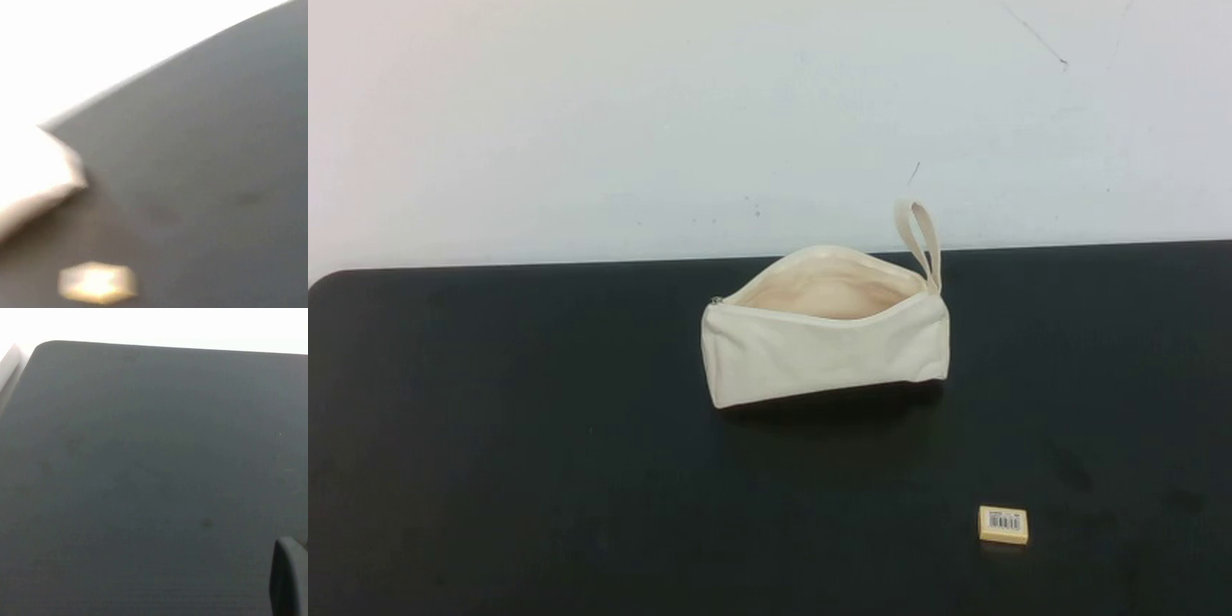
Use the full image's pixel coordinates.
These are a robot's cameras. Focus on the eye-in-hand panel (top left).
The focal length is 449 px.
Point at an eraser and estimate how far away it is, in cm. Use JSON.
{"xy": [96, 283], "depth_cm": 36.9}
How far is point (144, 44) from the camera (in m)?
0.578
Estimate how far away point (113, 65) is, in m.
0.586
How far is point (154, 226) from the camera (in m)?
0.382
